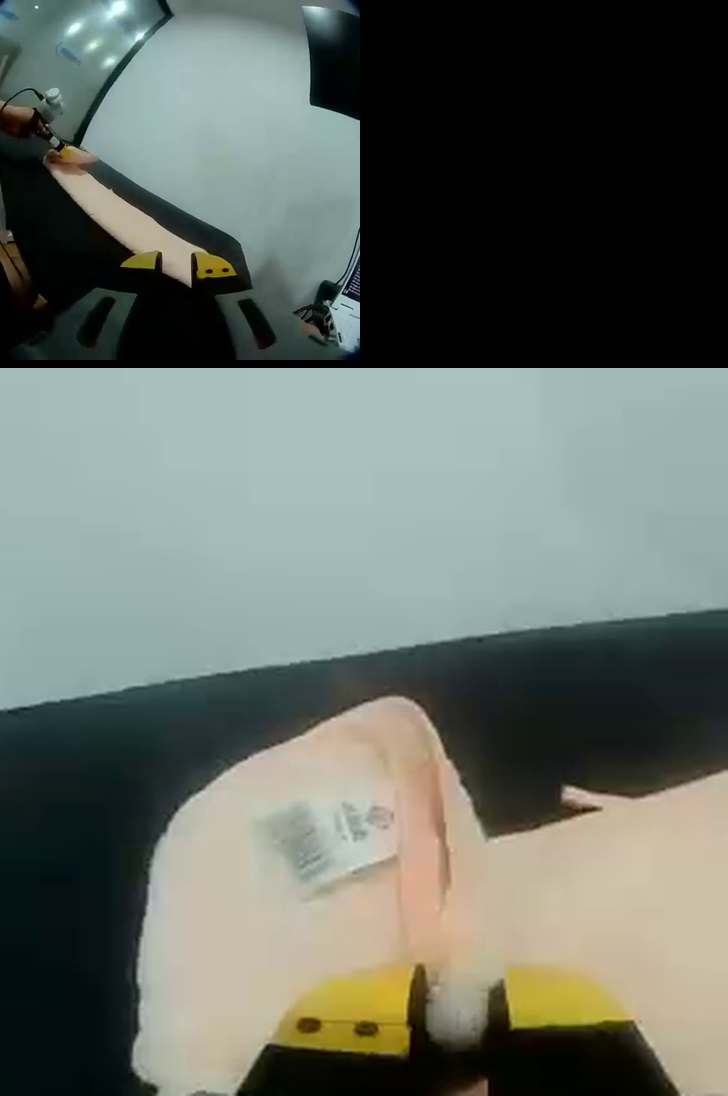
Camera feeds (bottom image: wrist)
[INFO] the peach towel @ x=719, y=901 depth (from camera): 16.3 centimeters
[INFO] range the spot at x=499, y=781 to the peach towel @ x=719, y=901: 15.0 centimeters
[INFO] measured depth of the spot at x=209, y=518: 51.6 centimeters
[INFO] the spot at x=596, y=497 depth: 53.7 centimeters
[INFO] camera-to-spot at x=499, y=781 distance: 30.0 centimeters
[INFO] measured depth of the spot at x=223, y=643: 57.2 centimeters
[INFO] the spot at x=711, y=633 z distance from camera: 50.5 centimeters
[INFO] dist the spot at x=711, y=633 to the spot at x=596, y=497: 19.9 centimeters
